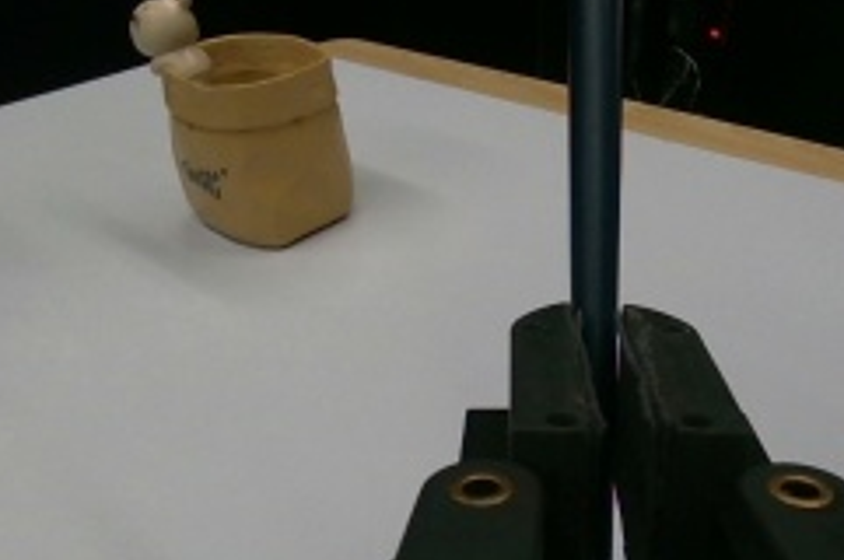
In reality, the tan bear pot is 7 cm wide.
